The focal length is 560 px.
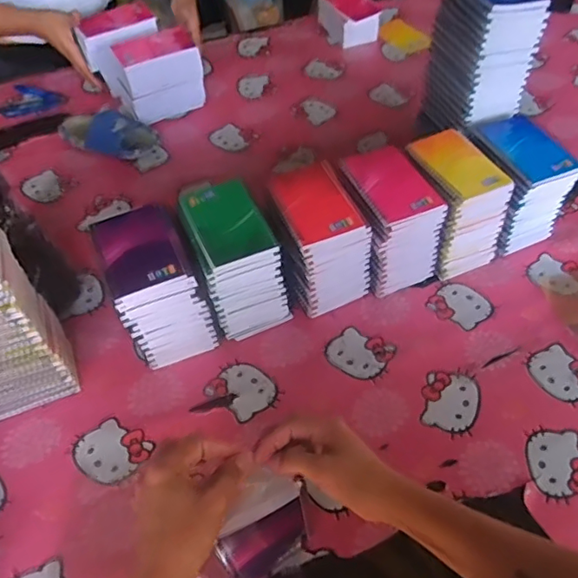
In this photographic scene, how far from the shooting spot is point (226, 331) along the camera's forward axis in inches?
28.86

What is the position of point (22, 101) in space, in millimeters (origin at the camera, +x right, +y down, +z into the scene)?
(-512, -359, 1167)

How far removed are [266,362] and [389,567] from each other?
0.29 m

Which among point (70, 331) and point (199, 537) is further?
point (70, 331)

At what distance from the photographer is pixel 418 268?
77.3 centimetres

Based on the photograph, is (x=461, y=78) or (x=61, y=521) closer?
(x=61, y=521)

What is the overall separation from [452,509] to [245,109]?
88.5cm

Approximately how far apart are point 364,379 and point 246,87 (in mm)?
708

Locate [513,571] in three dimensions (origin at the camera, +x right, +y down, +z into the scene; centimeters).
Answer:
(17.5, 22.1, 40.5)

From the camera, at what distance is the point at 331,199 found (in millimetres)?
694

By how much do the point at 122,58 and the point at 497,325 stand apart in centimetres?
79.3

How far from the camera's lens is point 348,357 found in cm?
71.2

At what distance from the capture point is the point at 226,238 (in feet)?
2.18

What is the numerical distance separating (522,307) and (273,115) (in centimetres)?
60.0

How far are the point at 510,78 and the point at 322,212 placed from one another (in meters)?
0.34

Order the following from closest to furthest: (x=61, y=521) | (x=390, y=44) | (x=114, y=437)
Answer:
(x=61, y=521), (x=114, y=437), (x=390, y=44)

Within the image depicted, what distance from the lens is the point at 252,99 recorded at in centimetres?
113.8

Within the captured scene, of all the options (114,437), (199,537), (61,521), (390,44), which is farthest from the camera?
(390,44)

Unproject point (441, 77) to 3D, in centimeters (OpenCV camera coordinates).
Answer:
(22.2, -30.4, 81.3)

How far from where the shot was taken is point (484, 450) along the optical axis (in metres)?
0.62

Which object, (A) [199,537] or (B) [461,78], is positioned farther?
(B) [461,78]

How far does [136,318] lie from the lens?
0.66m

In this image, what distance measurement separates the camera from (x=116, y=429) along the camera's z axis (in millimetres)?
677
